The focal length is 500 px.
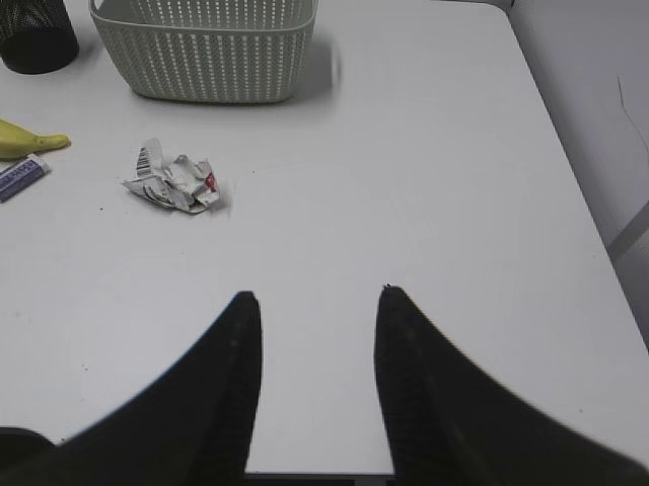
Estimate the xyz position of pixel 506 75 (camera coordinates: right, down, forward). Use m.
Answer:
(0.203, -0.168, 0.566)

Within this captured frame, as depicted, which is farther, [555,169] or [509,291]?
[555,169]

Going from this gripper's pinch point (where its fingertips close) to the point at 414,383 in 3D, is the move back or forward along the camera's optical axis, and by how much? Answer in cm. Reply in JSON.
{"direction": "back", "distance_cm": 3.5}

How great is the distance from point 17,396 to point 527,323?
0.355m

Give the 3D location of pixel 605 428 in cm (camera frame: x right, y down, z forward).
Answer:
(18.5, 13.6, 33.2)

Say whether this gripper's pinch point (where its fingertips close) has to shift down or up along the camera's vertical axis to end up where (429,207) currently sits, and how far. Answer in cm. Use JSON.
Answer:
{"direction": "up", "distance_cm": 4.1}

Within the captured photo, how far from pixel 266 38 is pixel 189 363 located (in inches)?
15.98

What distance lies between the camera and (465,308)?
0.379 metres

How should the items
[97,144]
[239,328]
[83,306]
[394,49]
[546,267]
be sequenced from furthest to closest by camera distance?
[394,49] > [97,144] > [546,267] > [83,306] > [239,328]

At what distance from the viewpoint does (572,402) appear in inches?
13.43

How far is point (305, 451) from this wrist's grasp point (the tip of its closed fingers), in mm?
224

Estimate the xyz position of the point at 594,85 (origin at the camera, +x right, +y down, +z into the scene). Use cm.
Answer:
(27.9, -14.5, 52.3)

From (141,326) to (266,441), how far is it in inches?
4.76

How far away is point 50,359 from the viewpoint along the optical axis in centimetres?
33.8

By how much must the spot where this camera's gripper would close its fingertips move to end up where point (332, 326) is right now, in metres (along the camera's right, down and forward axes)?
(0.005, 0.050, 0.242)

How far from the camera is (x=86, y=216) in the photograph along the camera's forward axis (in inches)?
16.21

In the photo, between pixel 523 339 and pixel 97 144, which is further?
pixel 97 144

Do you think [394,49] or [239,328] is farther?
[394,49]

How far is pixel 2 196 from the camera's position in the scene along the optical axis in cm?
40.9

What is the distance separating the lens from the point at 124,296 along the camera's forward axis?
0.369m

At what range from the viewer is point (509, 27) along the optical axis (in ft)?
2.053

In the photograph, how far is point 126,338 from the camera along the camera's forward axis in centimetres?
35.0

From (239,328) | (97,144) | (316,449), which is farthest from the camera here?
(97,144)

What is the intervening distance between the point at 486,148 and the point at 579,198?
3.77 inches

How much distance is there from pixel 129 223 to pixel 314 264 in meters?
0.157

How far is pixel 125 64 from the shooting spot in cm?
47.0

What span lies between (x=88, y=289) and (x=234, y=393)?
1.076 ft
